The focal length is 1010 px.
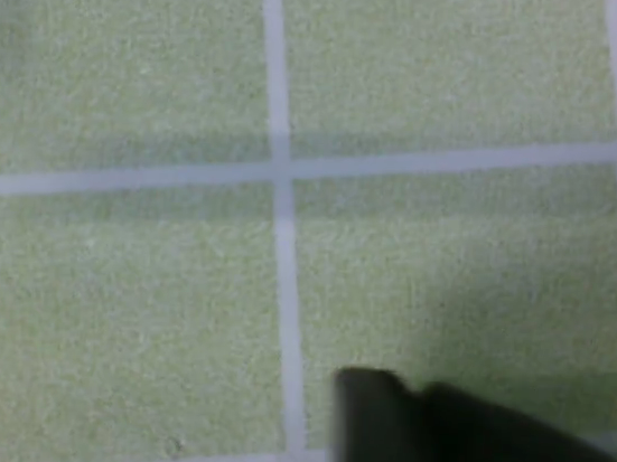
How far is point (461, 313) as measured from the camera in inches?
5.47

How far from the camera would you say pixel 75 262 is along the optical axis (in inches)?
5.10

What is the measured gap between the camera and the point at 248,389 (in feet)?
0.439

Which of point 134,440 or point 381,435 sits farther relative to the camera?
point 134,440

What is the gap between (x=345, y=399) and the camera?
10.7cm

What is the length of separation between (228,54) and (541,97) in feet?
0.141

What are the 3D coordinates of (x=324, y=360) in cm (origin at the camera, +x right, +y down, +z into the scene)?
(0.2, 1.7, 13.6)

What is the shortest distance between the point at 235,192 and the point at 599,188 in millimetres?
49

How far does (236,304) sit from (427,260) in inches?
1.03

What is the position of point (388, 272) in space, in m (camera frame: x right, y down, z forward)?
(0.010, 0.006, 0.137)

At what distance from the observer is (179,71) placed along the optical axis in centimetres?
13.3

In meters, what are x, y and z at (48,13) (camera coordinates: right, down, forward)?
(-0.034, -0.029, 0.129)

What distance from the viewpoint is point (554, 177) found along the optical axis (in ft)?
0.465

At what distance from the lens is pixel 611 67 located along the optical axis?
0.143 meters

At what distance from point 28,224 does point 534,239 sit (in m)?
0.068

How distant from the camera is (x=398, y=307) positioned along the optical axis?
13.8cm

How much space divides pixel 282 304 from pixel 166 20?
0.134 feet

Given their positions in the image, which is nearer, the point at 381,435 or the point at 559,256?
the point at 381,435

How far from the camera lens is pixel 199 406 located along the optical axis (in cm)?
13.3
